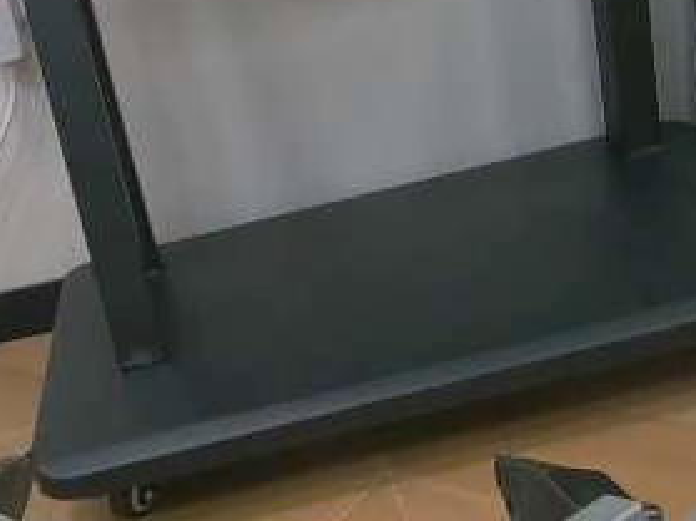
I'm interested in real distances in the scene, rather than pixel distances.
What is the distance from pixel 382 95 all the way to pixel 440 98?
65 mm

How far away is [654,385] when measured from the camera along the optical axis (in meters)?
0.797

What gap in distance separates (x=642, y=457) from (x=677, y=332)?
0.298 ft

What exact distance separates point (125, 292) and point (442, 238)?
12.33 inches

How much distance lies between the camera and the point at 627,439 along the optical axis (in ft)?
2.415

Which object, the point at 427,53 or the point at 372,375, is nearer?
the point at 372,375

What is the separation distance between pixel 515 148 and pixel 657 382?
1.338 feet

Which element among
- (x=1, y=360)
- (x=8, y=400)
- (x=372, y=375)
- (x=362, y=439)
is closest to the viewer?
(x=372, y=375)

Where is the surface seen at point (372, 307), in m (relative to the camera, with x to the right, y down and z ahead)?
(0.018, 0.039, 0.816)

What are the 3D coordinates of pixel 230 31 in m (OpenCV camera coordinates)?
(-0.127, -0.247, 1.038)

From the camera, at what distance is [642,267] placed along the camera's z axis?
79.3cm

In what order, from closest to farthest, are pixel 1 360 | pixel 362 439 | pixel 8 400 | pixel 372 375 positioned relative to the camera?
pixel 372 375 → pixel 362 439 → pixel 8 400 → pixel 1 360

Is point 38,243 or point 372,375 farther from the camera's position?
point 38,243

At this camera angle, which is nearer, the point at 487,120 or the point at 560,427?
the point at 560,427

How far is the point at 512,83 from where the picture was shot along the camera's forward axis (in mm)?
1113

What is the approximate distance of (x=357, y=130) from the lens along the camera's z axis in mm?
1100

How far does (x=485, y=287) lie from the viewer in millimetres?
810

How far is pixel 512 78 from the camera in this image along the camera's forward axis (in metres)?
1.111

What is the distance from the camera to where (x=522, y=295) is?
789 millimetres

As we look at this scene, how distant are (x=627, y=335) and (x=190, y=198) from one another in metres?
0.543

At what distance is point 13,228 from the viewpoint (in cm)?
107.3

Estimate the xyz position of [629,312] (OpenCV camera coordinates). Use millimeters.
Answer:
(200, 38, 733)

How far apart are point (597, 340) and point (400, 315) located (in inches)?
6.14
